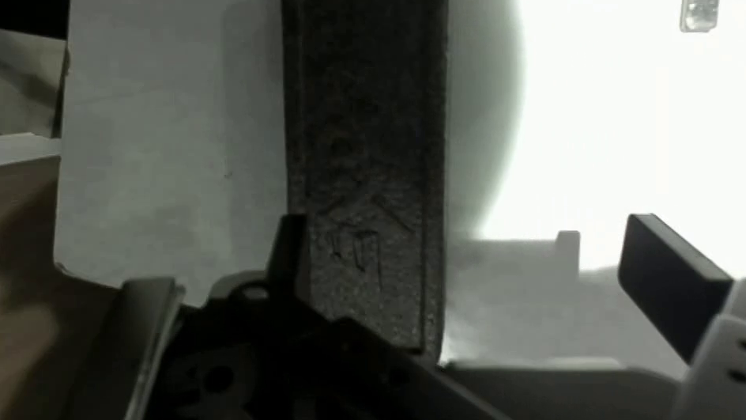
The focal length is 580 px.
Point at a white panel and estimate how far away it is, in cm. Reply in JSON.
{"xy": [152, 160], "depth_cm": 22.1}
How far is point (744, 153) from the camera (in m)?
0.185
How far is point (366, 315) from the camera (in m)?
0.186
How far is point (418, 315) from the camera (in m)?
0.183
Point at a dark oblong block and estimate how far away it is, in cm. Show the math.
Pixel: (365, 128)
Edge pixels: (286, 164), (444, 164)
Size in pixels = 444 − 286 = 158 px
Actual size ≈ 4.9 cm
Distance from the camera = focal length × actual size ÷ size in pixels = 580 × 4.9 ÷ 158 = 18.0 cm
